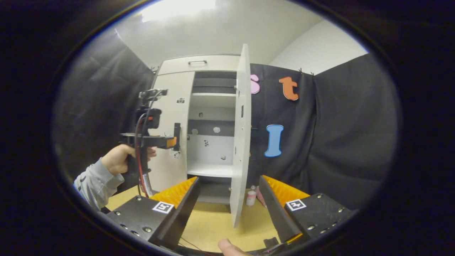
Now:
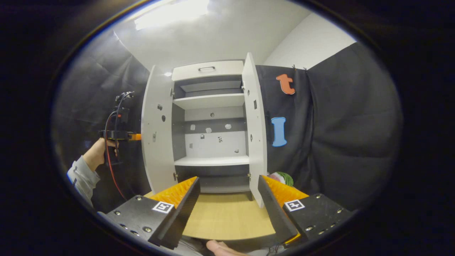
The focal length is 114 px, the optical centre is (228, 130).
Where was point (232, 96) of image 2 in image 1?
[222, 96]
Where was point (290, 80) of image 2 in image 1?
[294, 84]
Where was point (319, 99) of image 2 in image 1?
[324, 109]
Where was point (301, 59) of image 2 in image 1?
[311, 63]
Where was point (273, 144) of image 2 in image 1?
[266, 154]
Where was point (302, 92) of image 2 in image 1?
[306, 100]
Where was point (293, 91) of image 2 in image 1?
[296, 97]
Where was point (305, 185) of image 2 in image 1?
hidden
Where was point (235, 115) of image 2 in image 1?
[226, 117]
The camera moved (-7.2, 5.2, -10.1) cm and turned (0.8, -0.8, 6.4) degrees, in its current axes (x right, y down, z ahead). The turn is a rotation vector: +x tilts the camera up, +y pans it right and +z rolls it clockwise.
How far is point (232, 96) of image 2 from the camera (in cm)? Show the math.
Match in image 1: (222, 96)
Lens distortion: too large to triangulate
Estimated depth: about 66.2 cm
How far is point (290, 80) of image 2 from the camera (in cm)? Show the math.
Match in image 1: (294, 84)
Lens distortion: too large to triangulate
Estimated depth: about 98.7 cm
